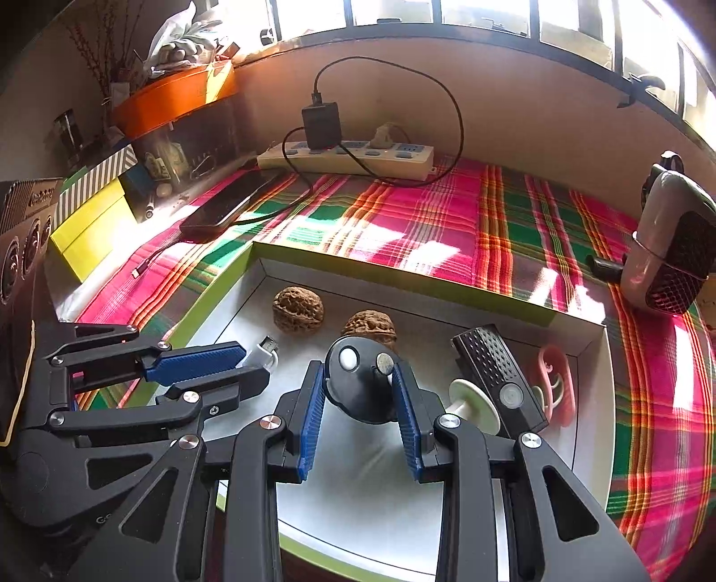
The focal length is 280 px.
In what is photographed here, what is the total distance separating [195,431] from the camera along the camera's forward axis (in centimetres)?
8.2

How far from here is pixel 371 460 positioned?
0.118 metres

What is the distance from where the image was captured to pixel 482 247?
0.710 ft

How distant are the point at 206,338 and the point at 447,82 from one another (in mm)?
427

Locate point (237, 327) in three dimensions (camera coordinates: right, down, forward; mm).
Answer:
(-82, 19, 178)

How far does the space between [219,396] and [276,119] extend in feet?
1.690

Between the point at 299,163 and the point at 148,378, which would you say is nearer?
the point at 148,378

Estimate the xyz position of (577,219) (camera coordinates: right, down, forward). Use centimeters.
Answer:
(27.5, -10.1, 24.8)

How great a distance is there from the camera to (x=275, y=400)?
0.143 metres

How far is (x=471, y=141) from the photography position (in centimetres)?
34.0

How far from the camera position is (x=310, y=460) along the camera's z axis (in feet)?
0.249

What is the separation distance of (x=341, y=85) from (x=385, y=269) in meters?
0.384

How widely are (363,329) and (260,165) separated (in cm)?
35.3

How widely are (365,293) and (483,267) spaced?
3.91 inches

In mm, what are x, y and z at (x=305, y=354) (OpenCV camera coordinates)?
(-30, 33, 161)

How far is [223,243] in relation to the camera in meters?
0.253

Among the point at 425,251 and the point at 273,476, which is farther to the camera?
the point at 425,251

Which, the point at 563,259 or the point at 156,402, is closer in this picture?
the point at 156,402

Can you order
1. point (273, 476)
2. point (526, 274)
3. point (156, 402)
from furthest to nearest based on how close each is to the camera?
point (526, 274), point (156, 402), point (273, 476)

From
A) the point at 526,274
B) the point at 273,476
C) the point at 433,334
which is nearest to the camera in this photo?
the point at 273,476

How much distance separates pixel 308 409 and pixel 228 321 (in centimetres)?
12.0

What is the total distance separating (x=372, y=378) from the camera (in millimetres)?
119

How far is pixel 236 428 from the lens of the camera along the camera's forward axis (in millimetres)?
132
